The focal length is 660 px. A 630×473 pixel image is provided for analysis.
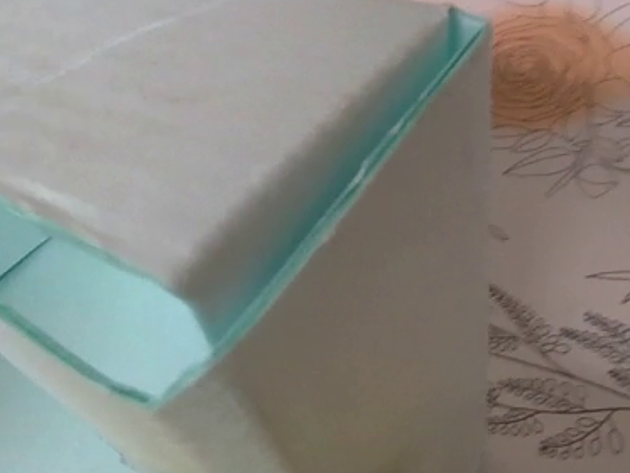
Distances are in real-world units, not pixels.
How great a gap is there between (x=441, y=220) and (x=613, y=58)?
0.435 feet

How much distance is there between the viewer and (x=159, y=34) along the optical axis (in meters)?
0.074

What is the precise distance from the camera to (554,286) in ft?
0.512

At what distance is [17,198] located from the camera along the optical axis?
0.060 meters

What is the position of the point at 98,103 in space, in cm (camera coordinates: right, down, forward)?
(-2.2, -1.4, 6.7)

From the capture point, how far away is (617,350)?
14.5 cm

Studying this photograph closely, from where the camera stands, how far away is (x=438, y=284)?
84mm

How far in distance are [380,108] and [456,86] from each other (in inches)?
0.46

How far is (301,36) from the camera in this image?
0.070 m

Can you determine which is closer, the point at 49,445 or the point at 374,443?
the point at 374,443

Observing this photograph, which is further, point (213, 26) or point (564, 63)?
point (564, 63)

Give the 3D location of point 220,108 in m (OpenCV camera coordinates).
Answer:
(-0.009, -0.012, 0.064)

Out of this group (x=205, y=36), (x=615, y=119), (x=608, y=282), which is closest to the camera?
(x=205, y=36)

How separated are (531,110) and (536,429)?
8.7 centimetres

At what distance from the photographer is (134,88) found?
6.8 cm

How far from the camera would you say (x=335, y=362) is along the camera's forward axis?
68 mm

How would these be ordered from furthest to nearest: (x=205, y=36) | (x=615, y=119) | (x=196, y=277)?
(x=615, y=119) > (x=205, y=36) > (x=196, y=277)

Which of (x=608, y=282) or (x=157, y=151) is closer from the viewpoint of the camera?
(x=157, y=151)

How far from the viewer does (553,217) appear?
0.165 meters

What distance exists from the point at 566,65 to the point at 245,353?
163 millimetres

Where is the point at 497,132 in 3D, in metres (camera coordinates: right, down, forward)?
(0.049, -0.028, 0.182)

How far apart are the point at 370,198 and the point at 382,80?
0.011m
